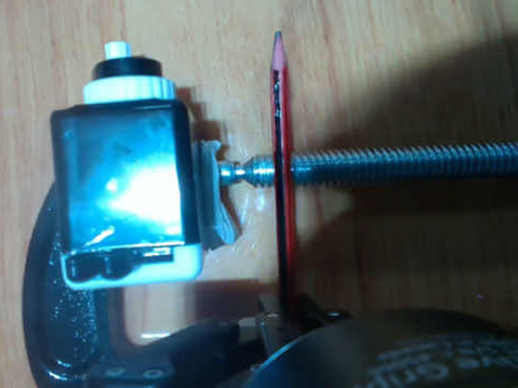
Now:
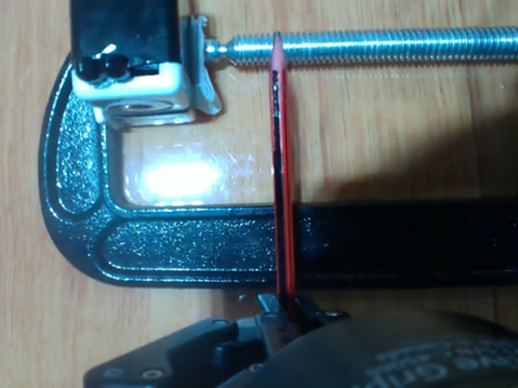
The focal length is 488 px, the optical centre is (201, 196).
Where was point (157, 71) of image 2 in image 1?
[171, 257]
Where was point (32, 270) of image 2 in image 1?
out of view
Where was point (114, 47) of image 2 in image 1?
[113, 229]
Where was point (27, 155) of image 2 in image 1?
[9, 289]
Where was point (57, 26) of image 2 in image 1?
[38, 137]
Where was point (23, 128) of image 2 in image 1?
[2, 258]
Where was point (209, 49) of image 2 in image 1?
[223, 173]
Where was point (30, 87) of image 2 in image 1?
[9, 209]
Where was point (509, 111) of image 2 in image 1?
out of view
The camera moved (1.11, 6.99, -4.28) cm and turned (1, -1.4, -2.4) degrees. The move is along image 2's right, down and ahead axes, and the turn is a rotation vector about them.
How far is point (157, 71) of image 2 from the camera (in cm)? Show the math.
Match in image 1: (171, 257)
Lens distortion: small
With the camera's turn undone = (171, 257) rotated by (-1, 1.4, 2.4) degrees = (180, 265)
Parallax in y = 265 - 71 = 194 px
Pixels from centre = 265 - 196 = 69 px
Depth = (focal length * move down - pixels from centre * move ahead) / parallax = (488 * 6.99 - 69 * (-4.28)) / 194 = (3411.12 - (-295.32)) / 194 = 3706.44 / 194 = 19.1 cm
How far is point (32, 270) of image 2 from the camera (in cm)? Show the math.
Match in image 1: out of view, so can't triangulate
Depth by eye ~ 28.4 cm
